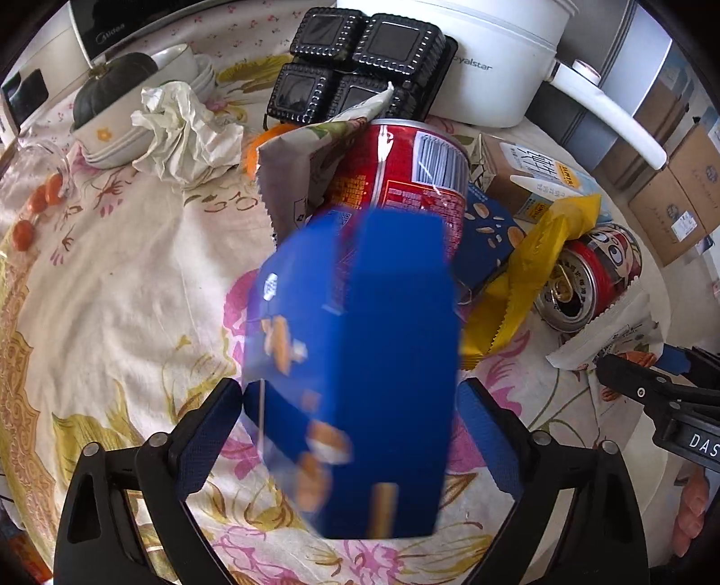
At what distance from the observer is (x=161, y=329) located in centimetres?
12.9

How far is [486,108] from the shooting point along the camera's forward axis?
0.17 meters

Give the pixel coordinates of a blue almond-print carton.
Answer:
(360, 360)

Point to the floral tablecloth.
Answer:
(113, 293)

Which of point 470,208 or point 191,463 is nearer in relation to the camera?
point 191,463

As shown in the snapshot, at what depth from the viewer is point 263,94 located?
214 millimetres

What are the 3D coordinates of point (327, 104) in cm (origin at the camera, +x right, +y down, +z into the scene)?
(-1.6, -13.1, 14.7)

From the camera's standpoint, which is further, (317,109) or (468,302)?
(317,109)

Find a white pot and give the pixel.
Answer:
(486,54)

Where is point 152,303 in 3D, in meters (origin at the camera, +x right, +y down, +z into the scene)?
(-0.119, 0.000, 0.133)

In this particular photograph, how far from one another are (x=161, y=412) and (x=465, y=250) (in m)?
0.18

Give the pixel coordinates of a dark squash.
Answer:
(111, 84)

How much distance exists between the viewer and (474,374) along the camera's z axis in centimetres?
12.4

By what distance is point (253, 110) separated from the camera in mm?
200

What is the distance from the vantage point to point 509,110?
0.17m

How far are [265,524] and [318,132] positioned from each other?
168 mm

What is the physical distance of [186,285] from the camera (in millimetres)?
138

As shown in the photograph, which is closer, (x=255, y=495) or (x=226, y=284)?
(x=255, y=495)

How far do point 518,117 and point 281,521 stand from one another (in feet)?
1.19

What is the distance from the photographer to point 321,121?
0.513 feet
